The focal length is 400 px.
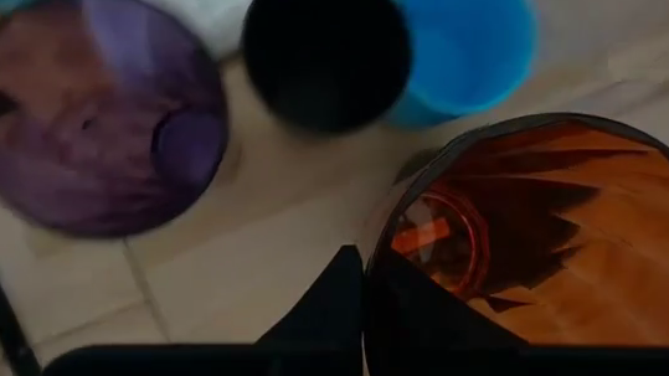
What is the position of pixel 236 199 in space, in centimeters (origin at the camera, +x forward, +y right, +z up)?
(30.8, -7.5, -0.9)

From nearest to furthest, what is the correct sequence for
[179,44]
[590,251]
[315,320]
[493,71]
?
[315,320] → [590,251] → [179,44] → [493,71]

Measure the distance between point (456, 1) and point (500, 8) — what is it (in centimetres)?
2.9

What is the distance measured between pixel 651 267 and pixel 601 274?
14 mm

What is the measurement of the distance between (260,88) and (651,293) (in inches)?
6.17

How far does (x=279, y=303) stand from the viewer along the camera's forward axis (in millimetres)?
313

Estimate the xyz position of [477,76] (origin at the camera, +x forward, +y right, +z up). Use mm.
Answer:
(281, 99, 77)

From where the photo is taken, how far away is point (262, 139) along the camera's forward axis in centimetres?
30.9

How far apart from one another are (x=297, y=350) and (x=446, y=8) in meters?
0.28

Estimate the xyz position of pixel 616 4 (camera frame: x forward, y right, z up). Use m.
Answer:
(0.388, 0.271, 0.176)

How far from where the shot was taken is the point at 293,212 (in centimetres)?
31.4

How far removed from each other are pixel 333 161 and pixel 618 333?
22.7cm

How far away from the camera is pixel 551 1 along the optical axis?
1.230 feet

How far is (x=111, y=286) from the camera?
33.6 centimetres

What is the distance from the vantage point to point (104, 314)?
0.34m

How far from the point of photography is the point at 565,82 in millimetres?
379

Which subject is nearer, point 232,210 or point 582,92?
point 232,210

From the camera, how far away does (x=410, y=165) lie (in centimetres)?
32.7

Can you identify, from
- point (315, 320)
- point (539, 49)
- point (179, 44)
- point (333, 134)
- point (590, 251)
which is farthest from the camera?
point (539, 49)

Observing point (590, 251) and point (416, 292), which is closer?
point (416, 292)

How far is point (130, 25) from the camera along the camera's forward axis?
6.20 inches

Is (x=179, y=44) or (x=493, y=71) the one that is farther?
(x=493, y=71)

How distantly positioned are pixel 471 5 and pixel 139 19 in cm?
19.7
